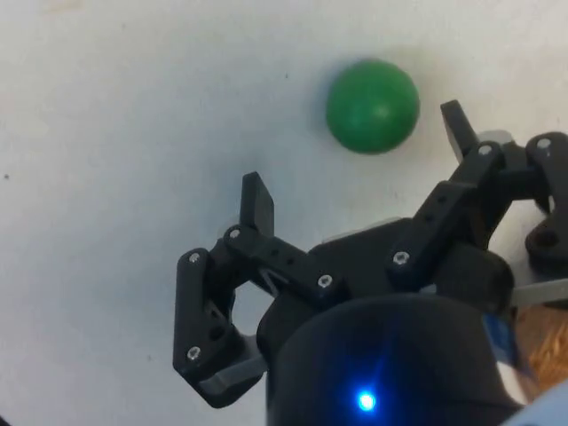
- Give the depth of the ball located at column 372, row 105 relative to the camera.
- It's 23.6cm away.
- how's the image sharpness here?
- A bit soft and low-res, but readable.
- Between the surface at column 29, row 235 and the ball located at column 372, row 105, how far is it?
- I get 24.0cm.
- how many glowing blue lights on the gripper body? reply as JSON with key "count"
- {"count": 1}
- How distant is the surface at column 518, row 98 from the surface at column 492, row 31?
- Approximately 4.0cm.
- Compared with the surface at column 29, row 235, is the surface at column 492, row 31 closer to the camera?
- yes
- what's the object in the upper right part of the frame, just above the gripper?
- It's a smooth green ball.
